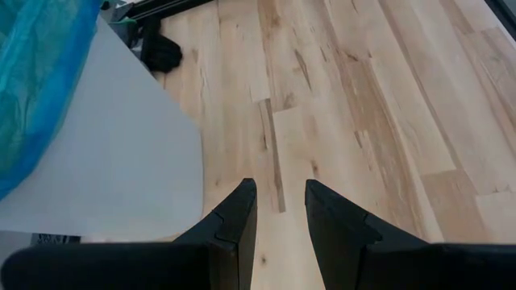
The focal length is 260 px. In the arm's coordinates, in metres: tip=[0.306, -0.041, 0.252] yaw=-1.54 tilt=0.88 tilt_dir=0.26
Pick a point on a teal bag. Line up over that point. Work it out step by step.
Teal bag: at (47, 26)
Going straight down, the gripper lands at: (323, 257)
Offset right in the image ≈ -0.157 m
Offset up in the image ≈ 0.126 m
Image right, in the arm's axes = (cos(yaw), sin(yaw)) = (cos(-1.54), sin(-1.54)) = (0.031, -1.000)
Image up, in the arm's axes = (-sin(yaw), cos(yaw)) = (1.000, 0.031)
Move = offset right × image right + offset up × image up = -0.157 × (0.031, -1.000) + 0.126 × (1.000, 0.031) = (0.121, 0.161) m
New position = tip + move = (0.306, -0.041) + (0.121, 0.161) = (0.427, 0.120) m
Length of the move = √(0.121² + 0.161²) = 0.201 m
Lined up to begin with (within 0.02 m)? 0.201 ≥ 0.02, so no
